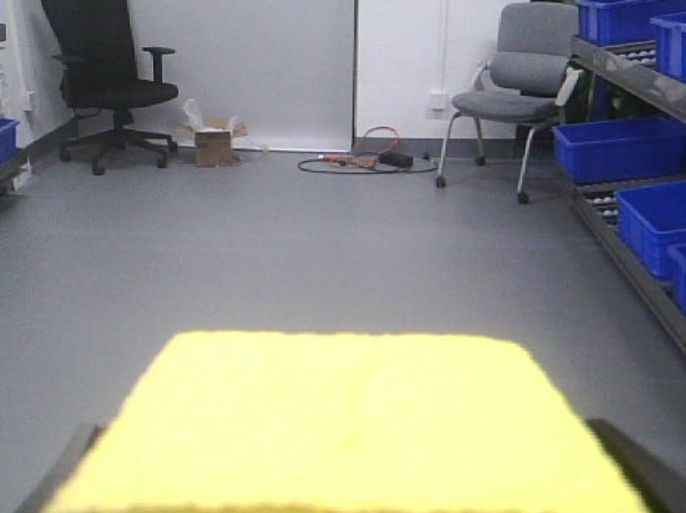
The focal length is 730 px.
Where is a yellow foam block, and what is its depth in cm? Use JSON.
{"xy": [343, 476], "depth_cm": 7.3}
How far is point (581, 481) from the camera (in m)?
0.08
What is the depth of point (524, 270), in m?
2.71
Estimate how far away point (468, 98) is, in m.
3.68
